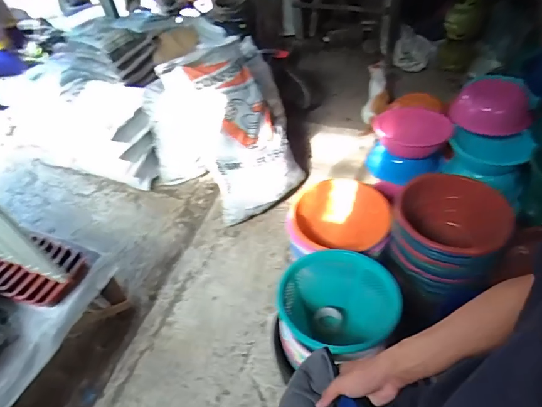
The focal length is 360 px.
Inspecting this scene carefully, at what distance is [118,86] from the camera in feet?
6.30

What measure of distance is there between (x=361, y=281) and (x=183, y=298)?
88.2 centimetres

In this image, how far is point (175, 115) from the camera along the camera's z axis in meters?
1.81

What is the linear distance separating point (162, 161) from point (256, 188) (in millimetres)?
624

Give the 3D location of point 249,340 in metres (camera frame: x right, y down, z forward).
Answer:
(-0.087, 0.565, 1.509)

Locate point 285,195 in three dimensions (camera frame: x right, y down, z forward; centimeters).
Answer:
(7.3, -4.1, 189.3)

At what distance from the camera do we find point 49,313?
1.23 meters

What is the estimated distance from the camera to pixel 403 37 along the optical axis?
7.793 ft

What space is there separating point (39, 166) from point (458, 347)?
8.471 feet

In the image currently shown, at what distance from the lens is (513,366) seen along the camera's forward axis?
327 millimetres

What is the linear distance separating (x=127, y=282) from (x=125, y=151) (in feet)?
2.40

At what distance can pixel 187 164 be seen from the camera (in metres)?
2.06

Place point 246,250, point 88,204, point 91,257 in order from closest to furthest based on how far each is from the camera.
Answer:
1. point 91,257
2. point 246,250
3. point 88,204

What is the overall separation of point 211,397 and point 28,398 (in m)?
0.65

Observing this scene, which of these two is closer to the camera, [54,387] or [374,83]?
[54,387]

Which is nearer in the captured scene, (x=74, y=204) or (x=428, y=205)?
(x=428, y=205)

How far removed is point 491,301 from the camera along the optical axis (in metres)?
0.51

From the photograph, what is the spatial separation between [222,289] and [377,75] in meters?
1.55

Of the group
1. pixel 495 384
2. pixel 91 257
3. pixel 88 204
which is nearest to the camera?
pixel 495 384

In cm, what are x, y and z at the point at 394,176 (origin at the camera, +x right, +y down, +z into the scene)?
(59.6, -12.9, 176.0)

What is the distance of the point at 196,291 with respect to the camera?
1.68m

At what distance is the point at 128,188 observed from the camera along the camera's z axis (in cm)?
210.0

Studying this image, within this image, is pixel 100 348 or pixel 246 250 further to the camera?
pixel 246 250
